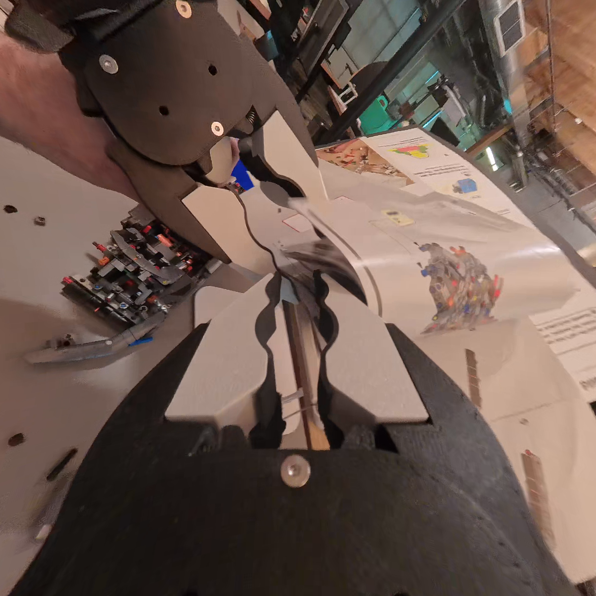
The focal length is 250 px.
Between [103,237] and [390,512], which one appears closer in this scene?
[390,512]

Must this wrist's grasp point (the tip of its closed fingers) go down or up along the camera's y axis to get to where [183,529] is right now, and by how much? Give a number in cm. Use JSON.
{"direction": "down", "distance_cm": 5.4}

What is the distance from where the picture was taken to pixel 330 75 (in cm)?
337.2

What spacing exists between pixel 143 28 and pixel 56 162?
9.3 centimetres

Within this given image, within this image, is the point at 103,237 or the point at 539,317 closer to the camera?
the point at 539,317

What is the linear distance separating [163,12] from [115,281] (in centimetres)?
26.8

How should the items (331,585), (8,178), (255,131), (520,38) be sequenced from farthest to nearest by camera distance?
(520,38), (8,178), (255,131), (331,585)

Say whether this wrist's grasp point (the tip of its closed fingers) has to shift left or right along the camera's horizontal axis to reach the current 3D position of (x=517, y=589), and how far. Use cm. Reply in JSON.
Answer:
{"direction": "right", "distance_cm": 3.2}

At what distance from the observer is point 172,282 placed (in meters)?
0.295

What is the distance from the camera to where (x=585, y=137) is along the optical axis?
182.80 inches

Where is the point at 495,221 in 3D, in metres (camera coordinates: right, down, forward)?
(0.147, -0.057, 0.187)

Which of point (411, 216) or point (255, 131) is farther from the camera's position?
point (411, 216)

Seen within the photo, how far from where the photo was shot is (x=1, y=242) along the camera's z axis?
25.1 centimetres

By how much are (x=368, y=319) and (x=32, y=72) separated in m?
0.192

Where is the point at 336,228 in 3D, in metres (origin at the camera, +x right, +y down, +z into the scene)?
(0.021, -0.039, 0.140)

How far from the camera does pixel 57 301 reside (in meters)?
0.260

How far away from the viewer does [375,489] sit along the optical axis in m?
0.047

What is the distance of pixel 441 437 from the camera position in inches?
2.32

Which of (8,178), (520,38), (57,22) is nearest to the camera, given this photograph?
(57,22)

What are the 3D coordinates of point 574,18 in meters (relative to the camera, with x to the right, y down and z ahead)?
(3.855, -3.907, 3.491)

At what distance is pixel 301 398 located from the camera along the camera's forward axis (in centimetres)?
42.0

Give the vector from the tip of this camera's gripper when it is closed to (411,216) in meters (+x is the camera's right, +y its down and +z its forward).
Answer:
(0.082, -0.044, 0.030)

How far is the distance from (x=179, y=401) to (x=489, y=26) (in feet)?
21.088

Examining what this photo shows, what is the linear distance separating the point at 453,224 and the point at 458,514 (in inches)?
6.72

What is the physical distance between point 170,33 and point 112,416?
14.5cm

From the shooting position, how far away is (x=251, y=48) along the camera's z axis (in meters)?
0.124

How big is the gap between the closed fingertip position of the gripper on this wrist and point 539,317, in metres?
0.254
